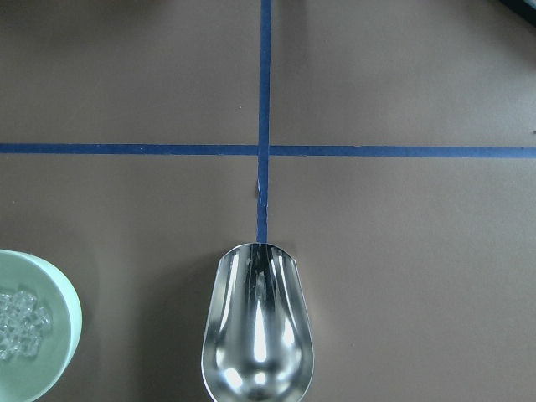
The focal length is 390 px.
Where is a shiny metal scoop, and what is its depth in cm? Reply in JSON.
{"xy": [257, 356], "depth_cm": 34.4}
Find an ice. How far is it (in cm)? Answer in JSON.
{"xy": [25, 322], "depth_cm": 37.4}
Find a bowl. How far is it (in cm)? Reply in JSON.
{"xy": [27, 377], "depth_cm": 36.4}
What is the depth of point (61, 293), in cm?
35.1
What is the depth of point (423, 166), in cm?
37.2
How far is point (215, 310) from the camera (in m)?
0.352
